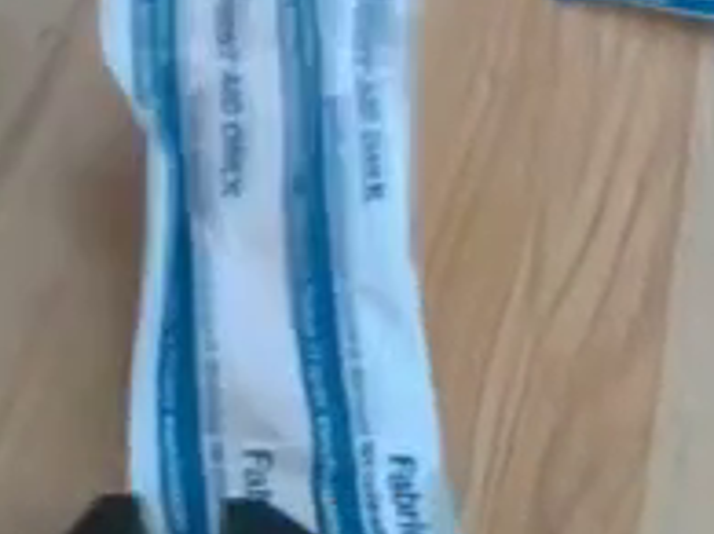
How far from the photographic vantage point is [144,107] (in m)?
0.113

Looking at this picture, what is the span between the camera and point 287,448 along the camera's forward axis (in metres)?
0.104

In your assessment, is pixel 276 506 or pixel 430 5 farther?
pixel 430 5

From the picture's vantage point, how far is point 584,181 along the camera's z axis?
0.141m

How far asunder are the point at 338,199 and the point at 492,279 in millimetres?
20

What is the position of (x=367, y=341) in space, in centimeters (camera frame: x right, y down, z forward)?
(0.1, 0.7, 11.1)

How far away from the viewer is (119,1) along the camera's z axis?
0.116 m

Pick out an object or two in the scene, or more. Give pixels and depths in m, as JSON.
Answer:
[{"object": "narrow white-and-blue strip", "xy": [276, 287], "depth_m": 0.110}]

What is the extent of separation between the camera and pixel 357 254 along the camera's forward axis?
0.114 meters

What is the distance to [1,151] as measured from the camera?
11.6 centimetres

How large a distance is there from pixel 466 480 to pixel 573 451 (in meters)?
0.013

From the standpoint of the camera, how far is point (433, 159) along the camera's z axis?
13.5 cm

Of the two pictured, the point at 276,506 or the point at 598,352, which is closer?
the point at 276,506

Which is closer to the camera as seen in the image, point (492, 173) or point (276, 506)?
point (276, 506)

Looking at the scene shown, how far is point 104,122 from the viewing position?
0.120 m

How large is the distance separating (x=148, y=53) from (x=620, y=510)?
63mm

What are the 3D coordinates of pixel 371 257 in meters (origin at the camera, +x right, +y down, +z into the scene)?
(0.001, -0.001, 0.115)
